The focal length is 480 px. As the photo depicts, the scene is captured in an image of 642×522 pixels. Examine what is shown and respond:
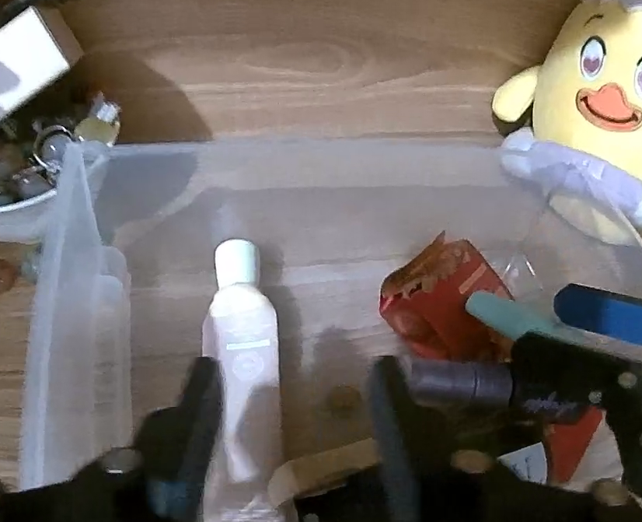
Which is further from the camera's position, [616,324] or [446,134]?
[446,134]

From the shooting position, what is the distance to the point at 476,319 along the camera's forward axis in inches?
8.29

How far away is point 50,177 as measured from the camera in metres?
0.183

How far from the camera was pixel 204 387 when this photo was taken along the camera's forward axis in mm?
108

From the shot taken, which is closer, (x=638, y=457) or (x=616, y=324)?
(x=638, y=457)

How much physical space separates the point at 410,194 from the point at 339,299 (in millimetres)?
63

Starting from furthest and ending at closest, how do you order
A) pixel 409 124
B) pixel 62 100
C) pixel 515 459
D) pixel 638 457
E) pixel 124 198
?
pixel 409 124, pixel 62 100, pixel 124 198, pixel 515 459, pixel 638 457

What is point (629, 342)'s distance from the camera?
16.3 cm

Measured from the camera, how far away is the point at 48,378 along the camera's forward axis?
10.6 centimetres

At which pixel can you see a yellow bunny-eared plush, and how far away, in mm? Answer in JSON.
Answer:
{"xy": [630, 120], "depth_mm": 236}

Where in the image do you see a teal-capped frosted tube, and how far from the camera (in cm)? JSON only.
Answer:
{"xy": [491, 312], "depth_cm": 20.6}

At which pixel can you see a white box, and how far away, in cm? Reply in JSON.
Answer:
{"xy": [3, 75], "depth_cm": 15.9}

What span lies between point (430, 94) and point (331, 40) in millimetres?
94

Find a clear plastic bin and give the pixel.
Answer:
[299,152]

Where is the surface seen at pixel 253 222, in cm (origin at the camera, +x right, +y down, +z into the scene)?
(-3.1, -1.8, 21.7)

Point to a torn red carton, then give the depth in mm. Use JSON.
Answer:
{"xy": [438, 292], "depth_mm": 212}

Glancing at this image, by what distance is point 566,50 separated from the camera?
27.5cm

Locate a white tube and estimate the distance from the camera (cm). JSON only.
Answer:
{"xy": [243, 354], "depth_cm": 18.8}

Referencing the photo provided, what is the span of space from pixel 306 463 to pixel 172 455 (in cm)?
7.5

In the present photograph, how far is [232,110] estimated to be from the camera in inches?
11.58

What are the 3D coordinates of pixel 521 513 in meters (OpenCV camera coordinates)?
(0.034, 0.043, 0.068)

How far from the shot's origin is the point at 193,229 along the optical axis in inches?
8.32

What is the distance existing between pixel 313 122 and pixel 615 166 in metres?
0.201
